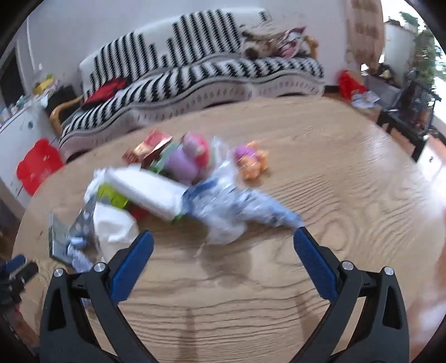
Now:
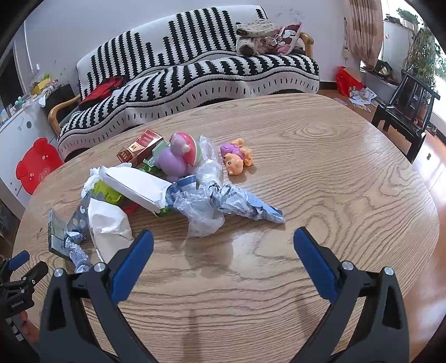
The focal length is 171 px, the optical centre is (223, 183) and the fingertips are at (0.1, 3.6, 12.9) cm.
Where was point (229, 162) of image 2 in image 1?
[245, 166]
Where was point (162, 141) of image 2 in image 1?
[172, 143]
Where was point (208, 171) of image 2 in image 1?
[223, 174]
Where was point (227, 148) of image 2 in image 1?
[242, 151]
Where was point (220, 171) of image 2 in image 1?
[235, 174]
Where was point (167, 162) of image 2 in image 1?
[179, 165]
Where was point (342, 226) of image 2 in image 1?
[359, 231]
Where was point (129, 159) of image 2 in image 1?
[135, 161]
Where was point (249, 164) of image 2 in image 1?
[265, 167]
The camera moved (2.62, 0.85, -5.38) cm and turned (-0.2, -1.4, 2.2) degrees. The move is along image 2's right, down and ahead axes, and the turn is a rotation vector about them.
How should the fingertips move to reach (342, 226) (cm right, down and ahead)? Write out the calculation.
Same point in image 1: (359, 231)
Lens distortion: too large to triangulate
Depth ≈ 16.4 cm
Right of the camera ≈ 14.2 cm
Down from the camera ≈ 5.1 cm
Offset = (right, down, depth) - fingertips = (14.2, 5.1, 16.4) - (0.1, 3.6, 12.9) = (14.1, 1.5, 3.5) cm
Would the fingertips close on that exact spot? no
